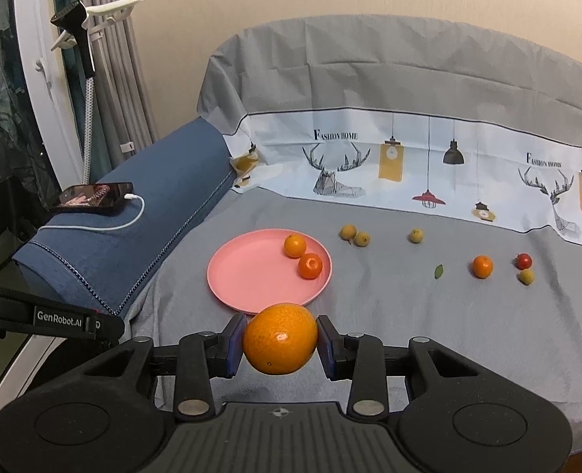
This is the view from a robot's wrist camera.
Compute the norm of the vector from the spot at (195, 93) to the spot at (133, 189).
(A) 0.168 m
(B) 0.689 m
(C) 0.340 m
B
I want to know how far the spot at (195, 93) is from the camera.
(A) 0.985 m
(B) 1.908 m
A
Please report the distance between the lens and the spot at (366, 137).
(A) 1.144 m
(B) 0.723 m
B
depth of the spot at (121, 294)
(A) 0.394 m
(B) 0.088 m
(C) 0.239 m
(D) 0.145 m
A
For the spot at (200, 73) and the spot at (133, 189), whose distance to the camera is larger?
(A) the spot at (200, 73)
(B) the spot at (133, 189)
A
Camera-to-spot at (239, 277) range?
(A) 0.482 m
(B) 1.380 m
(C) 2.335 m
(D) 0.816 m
A
